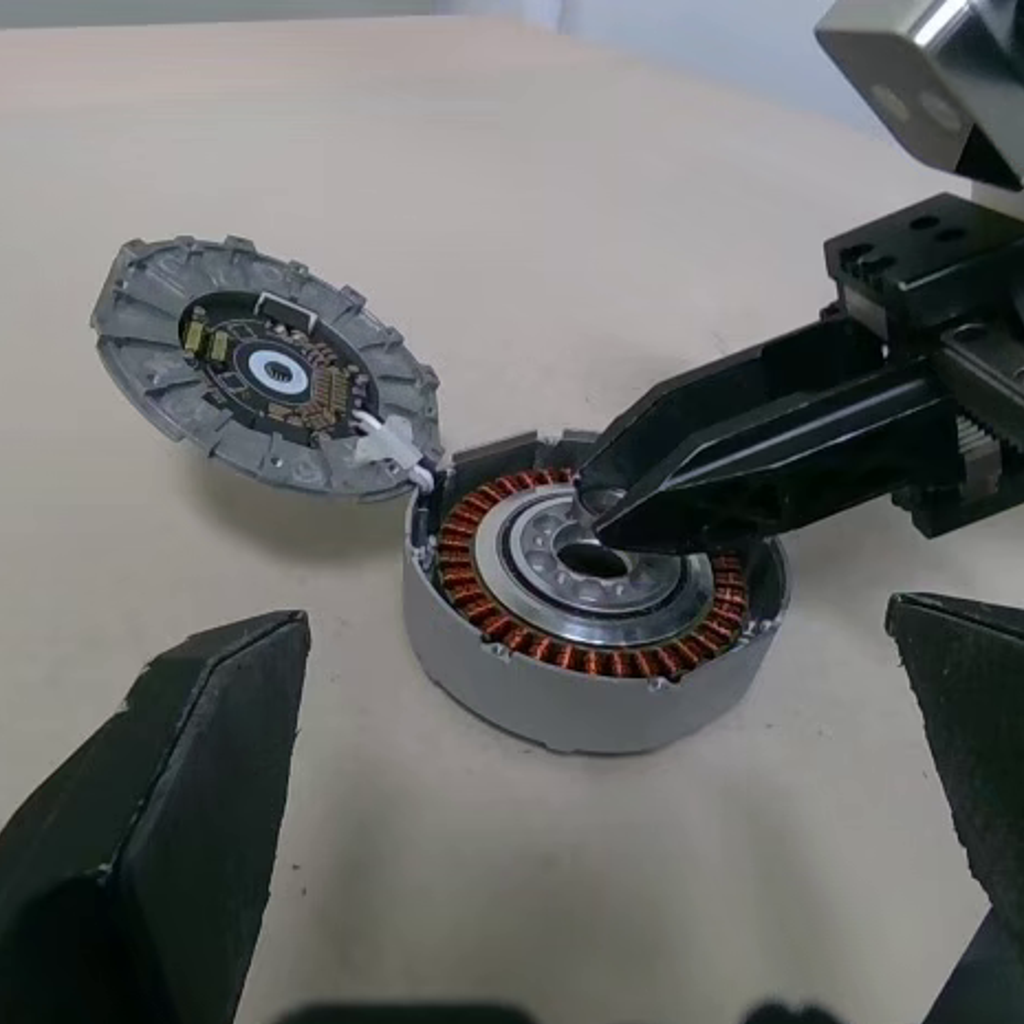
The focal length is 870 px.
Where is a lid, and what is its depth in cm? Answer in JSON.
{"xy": [263, 364], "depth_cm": 21.0}
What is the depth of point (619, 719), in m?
0.176
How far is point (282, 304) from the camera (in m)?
0.227
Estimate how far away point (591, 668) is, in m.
0.176
